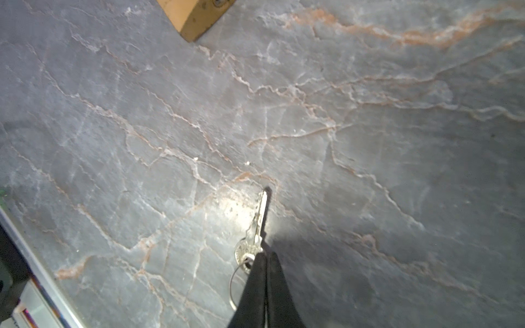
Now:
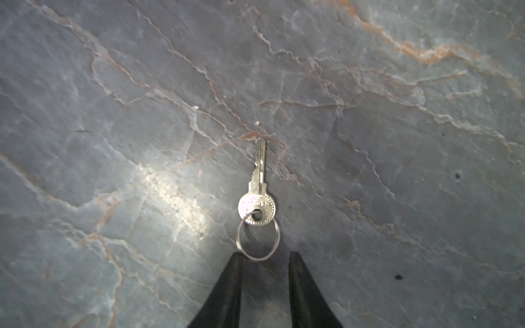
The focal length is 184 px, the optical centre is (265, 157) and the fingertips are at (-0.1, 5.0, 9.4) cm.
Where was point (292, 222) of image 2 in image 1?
[295, 260]
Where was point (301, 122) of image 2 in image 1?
[290, 155]
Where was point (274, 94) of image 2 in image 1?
[260, 132]
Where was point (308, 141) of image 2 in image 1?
[301, 173]
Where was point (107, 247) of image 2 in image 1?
[150, 281]
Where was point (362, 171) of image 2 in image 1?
[372, 199]
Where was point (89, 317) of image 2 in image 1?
out of view
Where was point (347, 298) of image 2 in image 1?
out of view
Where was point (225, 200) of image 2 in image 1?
[229, 239]
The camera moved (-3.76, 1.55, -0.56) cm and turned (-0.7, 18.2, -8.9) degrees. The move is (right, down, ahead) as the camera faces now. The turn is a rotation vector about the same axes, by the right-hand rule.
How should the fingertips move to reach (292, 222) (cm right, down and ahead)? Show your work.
Same point in image 1: (295, 260)
Lens distortion: small
Corrected for the turn = (295, 260) rotated by (0.7, -18.2, 8.9) degrees = (220, 257)
Parallax in x = 220 - 292 = -72 px
Pixels from centre = 220 - 265 = -45 px
Depth = (focal length * move right - pixels from centre * move ahead) / parallax = (184 * (-3.76) - (-45) * (-0.56)) / (-72) = (-691.84 - 25.2) / (-72) = -717.04 / (-72) = 10.0 cm
Right of the camera ~ 1.5 cm
Down from the camera ~ 3.3 cm
From the fingertips = (right, down, depth) - fingertips = (1.5, 3.3, 10.0) - (-0.1, 5.0, 9.4) = (1.6, -1.7, 0.6) cm
Would closing now pinch that exact spot? maybe
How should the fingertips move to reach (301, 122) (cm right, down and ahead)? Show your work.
Same point in image 1: (290, 155)
Lens distortion: small
Corrected for the turn = (290, 155) rotated by (0.7, -18.2, 8.9) degrees = (231, 152)
Parallax in x = 231 - 301 = -70 px
Pixels from centre = 231 - 265 = -34 px
Depth = (focal length * move right - pixels from centre * move ahead) / parallax = (184 * (-3.76) - (-34) * (-0.56)) / (-70) = (-691.84 - 19.04) / (-70) = -710.88 / (-70) = 10.2 cm
Right of the camera = (x - centre x) * depth / focal length = (301 - 265) * 10.2 / 184 = 2.0 cm
Down from the camera = (y - centre y) * depth / focal length = (122 - 157) * 10.2 / 184 = -1.9 cm
From the fingertips = (right, down, depth) - fingertips = (2.0, -1.9, 10.2) - (-0.1, 5.0, 9.4) = (2.1, -6.9, 0.8) cm
Would closing now pinch that exact spot? no
